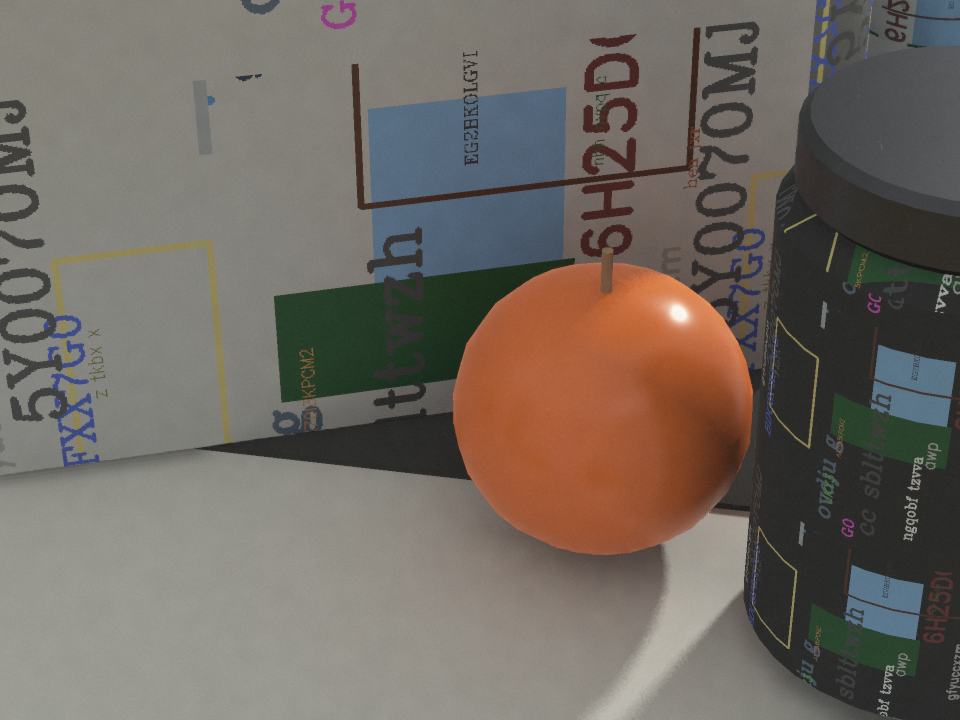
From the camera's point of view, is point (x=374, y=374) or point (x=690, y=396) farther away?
Point (x=374, y=374)
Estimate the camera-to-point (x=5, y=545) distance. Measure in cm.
48.1 centimeters
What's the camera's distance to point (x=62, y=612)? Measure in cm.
46.1 centimeters
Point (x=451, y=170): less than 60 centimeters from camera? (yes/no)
Yes
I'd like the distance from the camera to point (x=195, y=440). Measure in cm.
50.7 centimeters
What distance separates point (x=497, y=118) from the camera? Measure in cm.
47.7 centimeters
